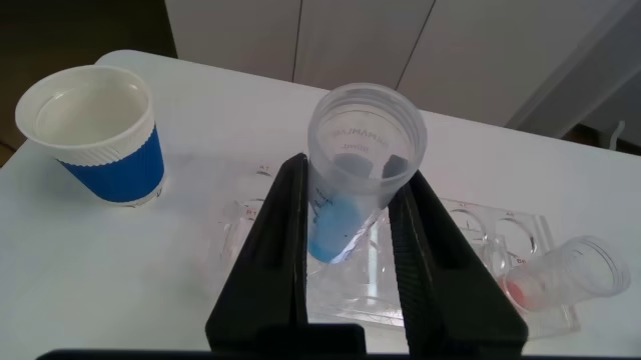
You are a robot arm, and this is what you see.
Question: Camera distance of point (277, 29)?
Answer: 1051 mm.

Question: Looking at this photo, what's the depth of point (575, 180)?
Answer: 362 mm.

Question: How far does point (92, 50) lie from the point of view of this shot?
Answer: 1492 mm.

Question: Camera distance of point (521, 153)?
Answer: 373 mm.

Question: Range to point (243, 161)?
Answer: 314 mm.

